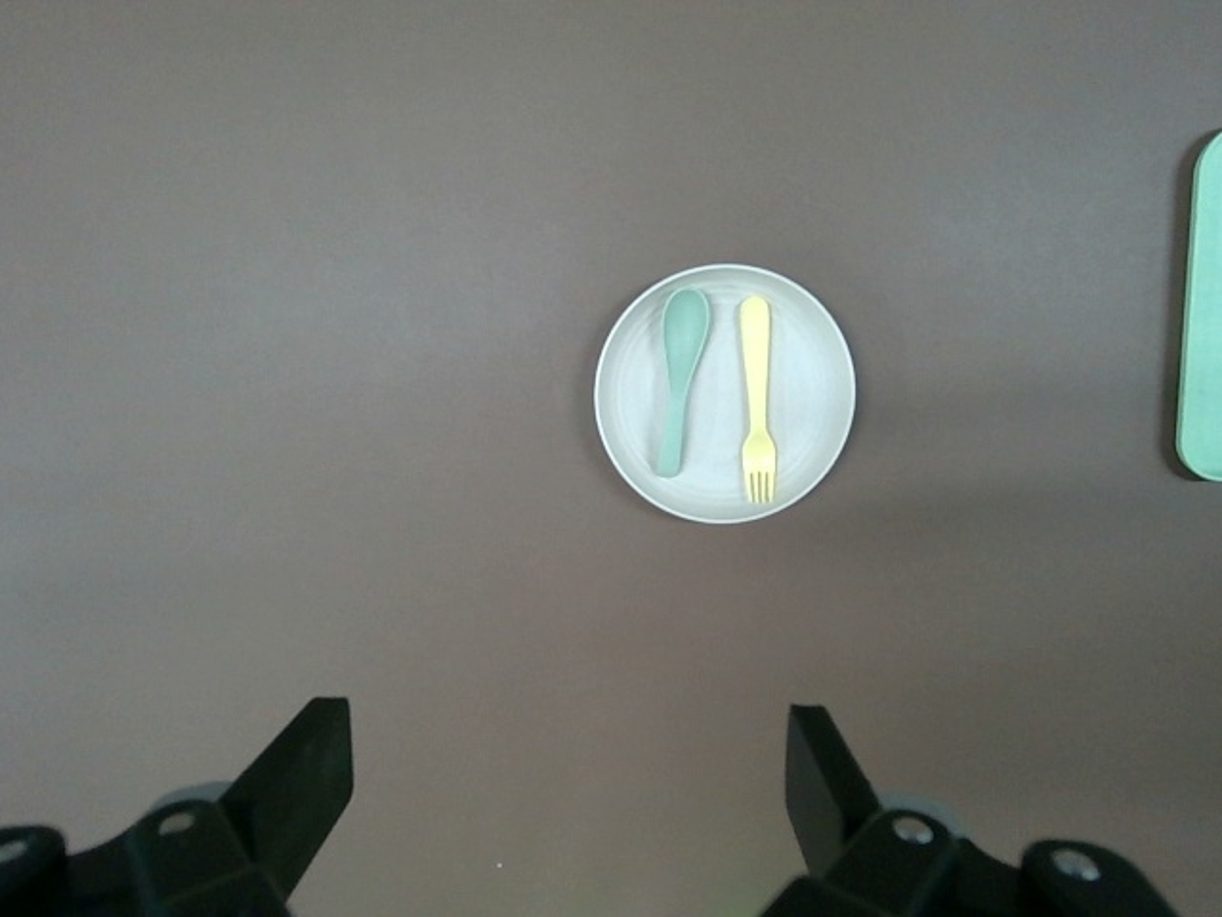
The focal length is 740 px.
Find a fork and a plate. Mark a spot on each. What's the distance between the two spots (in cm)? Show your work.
Fork: at (753, 314), depth: about 57.0 cm
Plate: at (812, 386), depth: about 58.2 cm
Offset in the image plane: about 7.3 cm
Depth offset = 58.2 - 57.0 = 1.2 cm
Total distance = sqrt(offset in the image plane^2 + depth offset^2) = sqrt(7.3^2 + 1.2^2) = 7.4 cm
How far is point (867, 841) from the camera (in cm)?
10.6
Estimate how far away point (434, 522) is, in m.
0.62
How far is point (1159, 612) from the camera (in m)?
0.60
